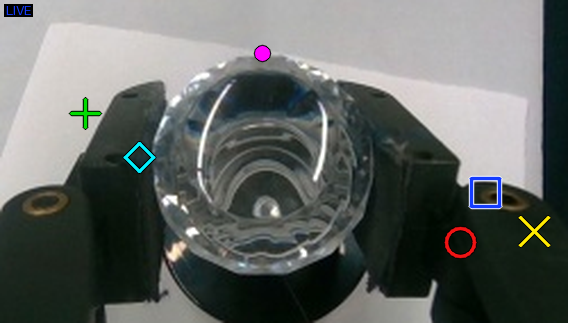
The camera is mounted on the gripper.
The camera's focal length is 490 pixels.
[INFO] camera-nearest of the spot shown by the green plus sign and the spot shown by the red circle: The spot shown by the red circle
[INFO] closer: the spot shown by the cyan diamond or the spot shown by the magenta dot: The spot shown by the cyan diamond
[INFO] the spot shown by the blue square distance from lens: 82 mm
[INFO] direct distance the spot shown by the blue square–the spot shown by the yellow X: 10 mm
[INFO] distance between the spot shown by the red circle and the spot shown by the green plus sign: 113 mm
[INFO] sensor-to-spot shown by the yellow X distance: 74 mm
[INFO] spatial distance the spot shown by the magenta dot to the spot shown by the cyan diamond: 83 mm
